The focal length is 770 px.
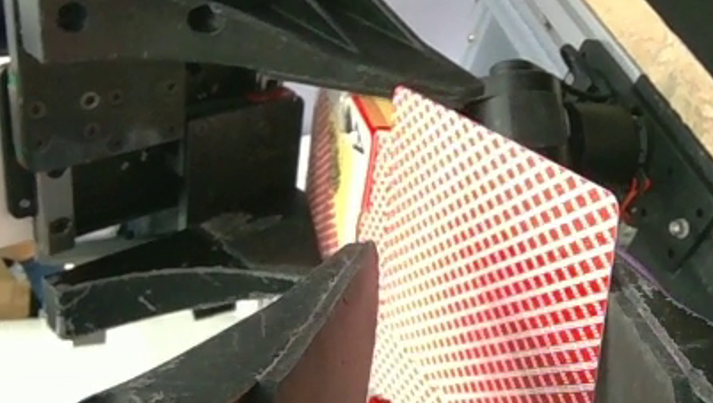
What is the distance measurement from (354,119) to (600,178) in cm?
35.9

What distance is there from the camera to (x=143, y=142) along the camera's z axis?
9.94 inches

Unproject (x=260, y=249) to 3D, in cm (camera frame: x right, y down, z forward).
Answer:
(-3.1, 1.6, 26.7)

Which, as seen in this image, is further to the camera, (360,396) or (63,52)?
(63,52)

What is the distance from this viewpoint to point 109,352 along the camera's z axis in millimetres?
2824

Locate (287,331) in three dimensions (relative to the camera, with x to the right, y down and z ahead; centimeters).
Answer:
(-0.8, 1.6, 10.1)

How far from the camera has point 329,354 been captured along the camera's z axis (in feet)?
0.36

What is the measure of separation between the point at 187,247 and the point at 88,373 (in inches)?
104.85

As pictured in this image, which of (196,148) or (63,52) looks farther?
(196,148)

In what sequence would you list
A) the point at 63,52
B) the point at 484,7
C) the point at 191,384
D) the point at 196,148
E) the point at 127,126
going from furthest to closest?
the point at 484,7 > the point at 196,148 > the point at 127,126 > the point at 63,52 > the point at 191,384

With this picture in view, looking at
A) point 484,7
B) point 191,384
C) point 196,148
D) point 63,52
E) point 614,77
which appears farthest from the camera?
point 484,7

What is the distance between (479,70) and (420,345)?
0.66 meters

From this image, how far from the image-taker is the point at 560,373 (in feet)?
0.43

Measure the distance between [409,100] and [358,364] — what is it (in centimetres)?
7.2

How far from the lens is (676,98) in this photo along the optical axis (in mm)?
521

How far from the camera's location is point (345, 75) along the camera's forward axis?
0.22 metres

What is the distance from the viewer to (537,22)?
68.8cm

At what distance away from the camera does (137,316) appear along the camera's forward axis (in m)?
0.26

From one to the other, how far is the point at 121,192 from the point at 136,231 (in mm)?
16

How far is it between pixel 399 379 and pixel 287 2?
0.12 metres

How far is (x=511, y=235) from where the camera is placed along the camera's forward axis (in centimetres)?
14.1

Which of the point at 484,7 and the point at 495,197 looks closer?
the point at 495,197

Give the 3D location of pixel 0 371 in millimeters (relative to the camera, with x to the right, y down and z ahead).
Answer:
(-1132, 549, 2732)
